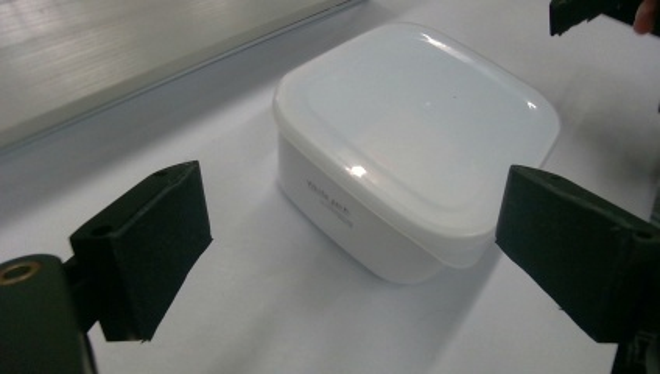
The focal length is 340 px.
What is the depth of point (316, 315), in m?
0.16
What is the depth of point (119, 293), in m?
0.07
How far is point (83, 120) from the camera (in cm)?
20.2
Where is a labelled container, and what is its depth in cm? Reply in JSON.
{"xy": [408, 120], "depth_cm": 15.3}
